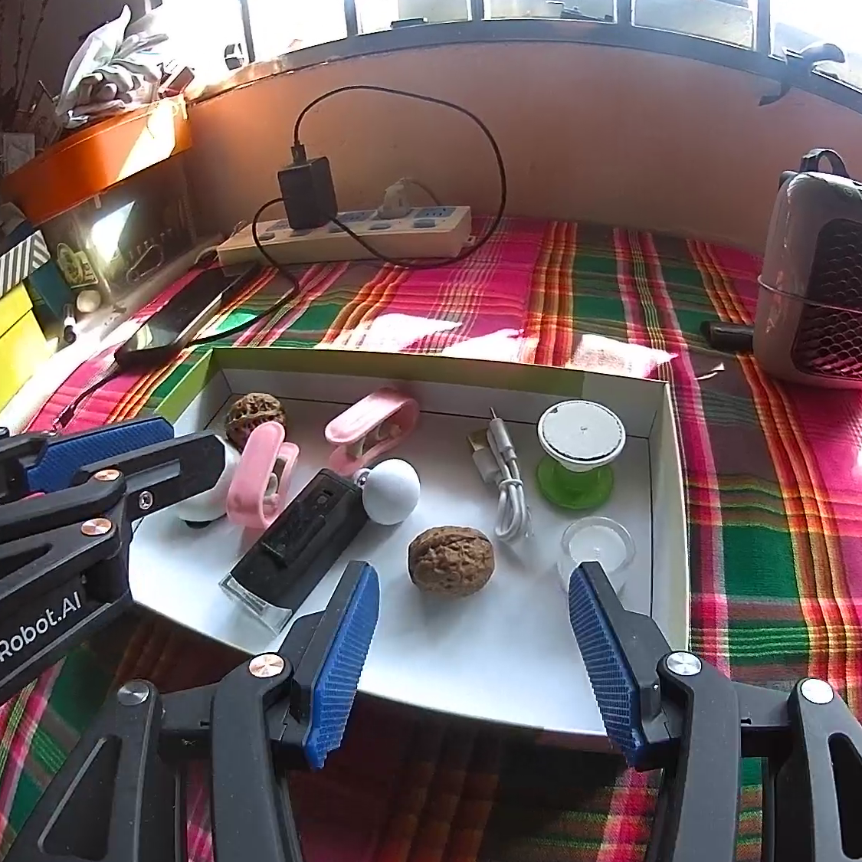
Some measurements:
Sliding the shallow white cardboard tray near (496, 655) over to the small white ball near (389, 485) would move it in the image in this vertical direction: up.
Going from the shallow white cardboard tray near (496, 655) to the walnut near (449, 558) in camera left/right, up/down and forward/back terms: 1.6 cm to the left, 3.5 cm up and 0.1 cm forward.
